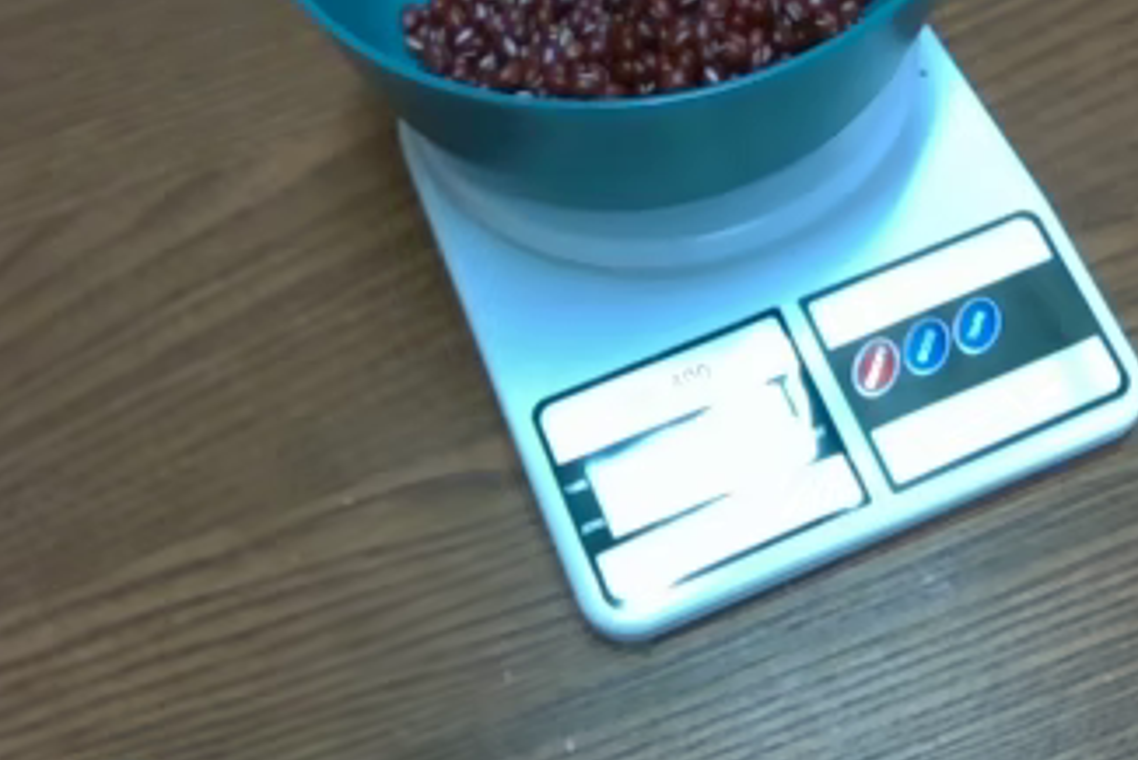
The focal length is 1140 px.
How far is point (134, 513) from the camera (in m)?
0.300
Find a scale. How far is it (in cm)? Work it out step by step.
Position in the image: (807, 355)
Edges: (500, 394), (1031, 175)
Size in the image = sqrt((1031 - 500)**2 + (394 - 175)**2) = 574 px
Physical size ~ 15.1 cm
Distance = focal length * physical size / size in the image = 1140 * 15.1 / 574 = 30.0 cm
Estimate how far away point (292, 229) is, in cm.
33.5
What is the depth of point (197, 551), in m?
0.295
